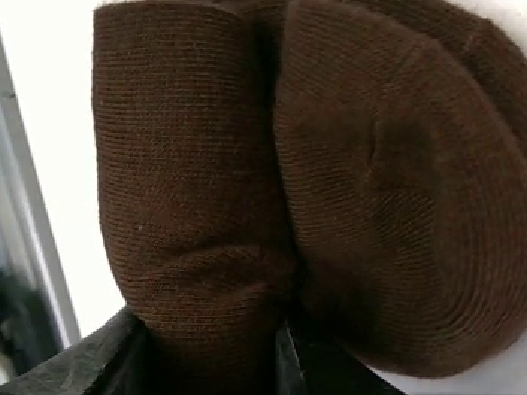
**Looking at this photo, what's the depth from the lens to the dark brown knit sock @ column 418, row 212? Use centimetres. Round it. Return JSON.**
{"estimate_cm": 9}

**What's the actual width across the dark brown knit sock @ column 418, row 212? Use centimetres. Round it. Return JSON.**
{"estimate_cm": 4}

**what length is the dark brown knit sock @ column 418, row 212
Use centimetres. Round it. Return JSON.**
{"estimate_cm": 6}

